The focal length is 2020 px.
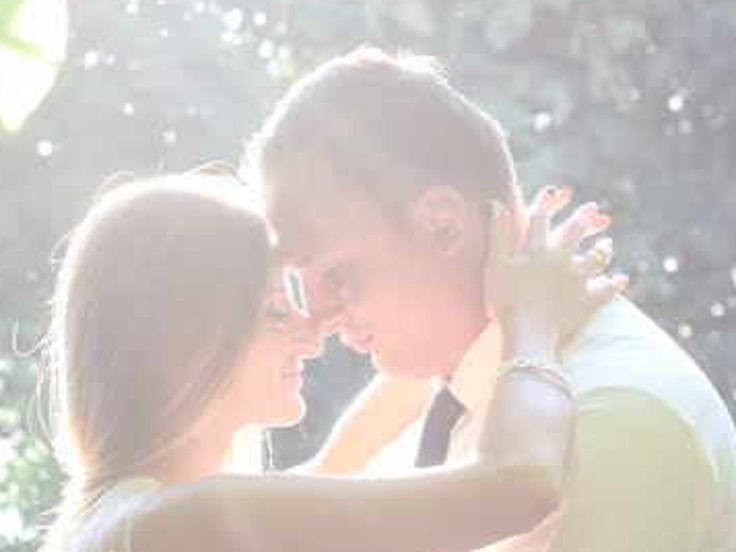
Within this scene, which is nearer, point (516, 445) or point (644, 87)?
point (516, 445)

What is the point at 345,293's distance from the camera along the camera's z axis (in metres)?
3.11

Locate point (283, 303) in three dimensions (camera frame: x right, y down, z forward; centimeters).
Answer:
(-12, 4, 292)

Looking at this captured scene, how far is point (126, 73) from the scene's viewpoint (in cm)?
2244

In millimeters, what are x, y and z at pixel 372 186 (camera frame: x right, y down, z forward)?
(6, -136, 3080)

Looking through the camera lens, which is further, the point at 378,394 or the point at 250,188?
the point at 378,394

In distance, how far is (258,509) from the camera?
2.52 metres

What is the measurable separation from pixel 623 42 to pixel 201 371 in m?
21.0

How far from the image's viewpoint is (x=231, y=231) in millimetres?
2852

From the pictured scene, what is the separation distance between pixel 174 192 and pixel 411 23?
20.2 metres

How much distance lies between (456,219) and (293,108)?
1.03ft

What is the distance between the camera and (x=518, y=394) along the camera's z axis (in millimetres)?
2611

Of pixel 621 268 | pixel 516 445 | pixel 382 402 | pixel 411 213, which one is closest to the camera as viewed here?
pixel 516 445

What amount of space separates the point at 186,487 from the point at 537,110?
70.3 feet

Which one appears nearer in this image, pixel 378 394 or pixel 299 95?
pixel 299 95

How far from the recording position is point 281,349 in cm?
289

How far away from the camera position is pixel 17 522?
16708 mm

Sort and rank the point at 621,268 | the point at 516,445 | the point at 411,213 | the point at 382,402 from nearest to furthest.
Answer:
the point at 516,445 → the point at 411,213 → the point at 382,402 → the point at 621,268

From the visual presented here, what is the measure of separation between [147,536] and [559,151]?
21204 millimetres

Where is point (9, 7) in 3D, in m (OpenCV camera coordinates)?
(-0.37, -0.28, 2.07)

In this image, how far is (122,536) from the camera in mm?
2570

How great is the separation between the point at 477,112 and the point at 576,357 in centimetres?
57

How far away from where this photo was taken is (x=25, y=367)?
2189cm
